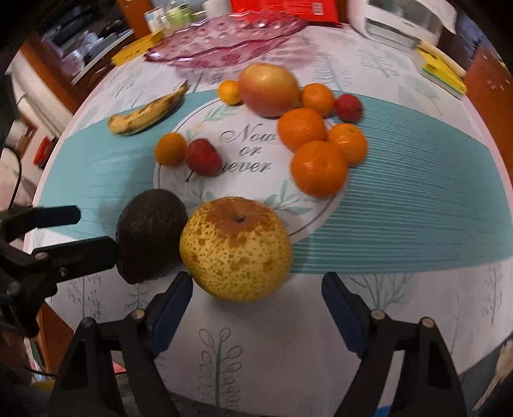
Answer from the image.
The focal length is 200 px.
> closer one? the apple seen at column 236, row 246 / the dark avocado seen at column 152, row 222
apple
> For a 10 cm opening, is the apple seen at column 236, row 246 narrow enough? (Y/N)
Y
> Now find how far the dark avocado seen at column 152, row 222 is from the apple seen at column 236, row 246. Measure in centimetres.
6.6
